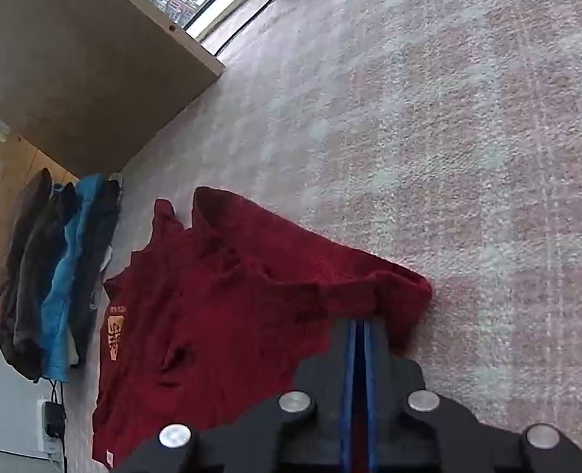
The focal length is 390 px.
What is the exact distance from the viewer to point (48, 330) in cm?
47.0

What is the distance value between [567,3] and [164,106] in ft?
1.42

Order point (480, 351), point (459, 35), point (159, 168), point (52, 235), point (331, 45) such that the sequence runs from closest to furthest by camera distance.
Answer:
point (480, 351)
point (459, 35)
point (331, 45)
point (159, 168)
point (52, 235)

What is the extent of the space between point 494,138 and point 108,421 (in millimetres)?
396

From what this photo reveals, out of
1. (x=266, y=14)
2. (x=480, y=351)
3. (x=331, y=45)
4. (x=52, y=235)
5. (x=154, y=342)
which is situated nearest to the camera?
(x=480, y=351)

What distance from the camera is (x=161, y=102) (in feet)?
1.44

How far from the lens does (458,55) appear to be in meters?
0.14

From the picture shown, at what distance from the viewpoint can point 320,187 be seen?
0.19 meters

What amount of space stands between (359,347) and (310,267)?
69 mm

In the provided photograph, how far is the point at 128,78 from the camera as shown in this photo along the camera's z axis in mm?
412

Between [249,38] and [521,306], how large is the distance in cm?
35.3

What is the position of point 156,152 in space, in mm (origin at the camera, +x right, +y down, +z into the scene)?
(-171, -102, 464)

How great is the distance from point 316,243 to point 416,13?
0.13 m

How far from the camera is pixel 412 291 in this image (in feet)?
0.41

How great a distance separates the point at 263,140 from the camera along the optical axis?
9.79 inches

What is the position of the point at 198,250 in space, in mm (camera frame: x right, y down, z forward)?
(-62, 9, 259)

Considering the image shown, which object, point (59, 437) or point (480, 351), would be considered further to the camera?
point (59, 437)

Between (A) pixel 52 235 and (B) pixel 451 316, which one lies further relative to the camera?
(A) pixel 52 235

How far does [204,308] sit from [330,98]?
144 mm

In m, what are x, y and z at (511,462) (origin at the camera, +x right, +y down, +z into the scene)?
(0.039, 0.044, 0.056)

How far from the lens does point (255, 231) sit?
0.687 ft

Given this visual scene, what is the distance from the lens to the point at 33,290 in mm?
467

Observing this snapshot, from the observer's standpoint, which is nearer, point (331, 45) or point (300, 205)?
point (300, 205)
